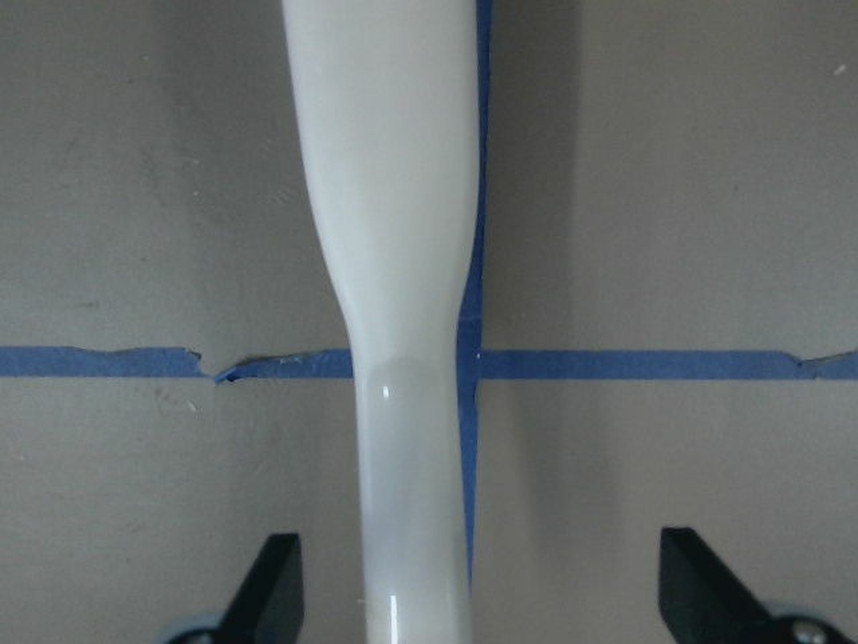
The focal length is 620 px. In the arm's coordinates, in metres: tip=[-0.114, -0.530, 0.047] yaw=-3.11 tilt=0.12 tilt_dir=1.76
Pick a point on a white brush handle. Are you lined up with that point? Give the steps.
White brush handle: at (382, 67)
Spot straight below the gripper: (465, 467)
Gap right in the image ~ -0.020 m
Gap up in the image ~ 0.116 m
Image right, in the arm's axes = (cos(yaw), sin(yaw)) = (cos(-3.11), sin(-3.11)) = (-1.000, -0.032)
Image up, in the arm's axes = (-sin(yaw), cos(yaw)) = (0.032, -1.000)
Move = gap right * image right + gap up * image up = -0.020 * (-1.000, -0.032) + 0.116 * (0.032, -1.000) = (0.024, -0.115) m
Goal = tip + move = (-0.114, -0.530) + (0.024, -0.115) = (-0.090, -0.645) m
Length of the move = sqrt(0.024**2 + (-0.115)**2) = 0.117 m
Lined up (within 0.02 m)? 0.117 >= 0.02, so no
